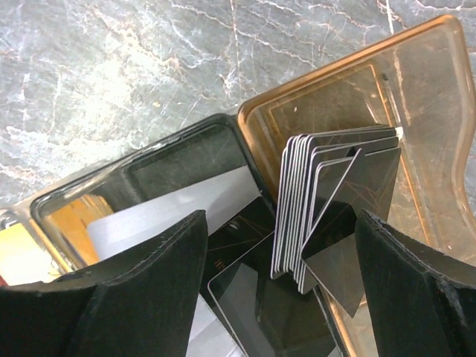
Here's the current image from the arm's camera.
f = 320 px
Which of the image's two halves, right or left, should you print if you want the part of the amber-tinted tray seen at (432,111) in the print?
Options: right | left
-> right
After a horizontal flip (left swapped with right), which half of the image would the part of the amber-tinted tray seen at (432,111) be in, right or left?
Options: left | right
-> left
